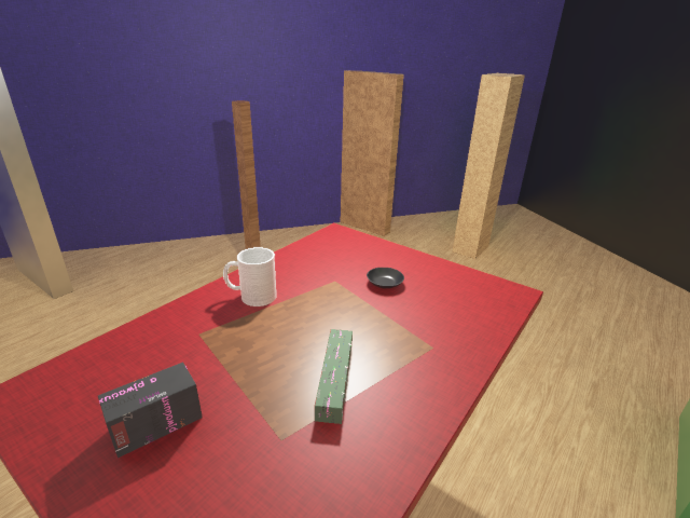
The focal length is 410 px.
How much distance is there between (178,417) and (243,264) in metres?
0.358

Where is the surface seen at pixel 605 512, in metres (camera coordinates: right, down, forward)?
(0.932, 0.905, 1.484)

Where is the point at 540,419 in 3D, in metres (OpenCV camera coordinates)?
(0.870, 0.712, 1.843)

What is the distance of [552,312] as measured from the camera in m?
2.583

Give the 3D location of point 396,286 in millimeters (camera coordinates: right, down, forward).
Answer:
(127, 68, 1027)

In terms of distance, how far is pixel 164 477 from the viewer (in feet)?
1.916

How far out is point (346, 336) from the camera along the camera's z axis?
2.676ft

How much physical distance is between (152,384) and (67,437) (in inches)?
6.04

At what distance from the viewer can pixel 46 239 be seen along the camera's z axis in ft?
7.939

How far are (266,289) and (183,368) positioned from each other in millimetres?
309

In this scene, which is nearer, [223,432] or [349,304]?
[223,432]

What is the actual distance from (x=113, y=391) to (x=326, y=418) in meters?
0.326

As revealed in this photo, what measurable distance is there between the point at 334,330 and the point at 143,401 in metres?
0.359

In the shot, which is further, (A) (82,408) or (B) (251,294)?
(B) (251,294)

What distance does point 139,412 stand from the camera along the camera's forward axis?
1.967 feet

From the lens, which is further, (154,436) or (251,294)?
(251,294)

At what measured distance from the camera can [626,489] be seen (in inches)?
61.49

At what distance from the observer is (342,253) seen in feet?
3.971

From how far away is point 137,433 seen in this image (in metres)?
0.611

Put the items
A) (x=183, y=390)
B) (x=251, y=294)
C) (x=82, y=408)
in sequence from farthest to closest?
1. (x=251, y=294)
2. (x=82, y=408)
3. (x=183, y=390)

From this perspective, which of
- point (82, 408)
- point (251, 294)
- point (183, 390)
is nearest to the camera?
point (183, 390)

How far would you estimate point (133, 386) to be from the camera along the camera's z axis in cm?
63.3

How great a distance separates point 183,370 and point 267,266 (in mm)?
319
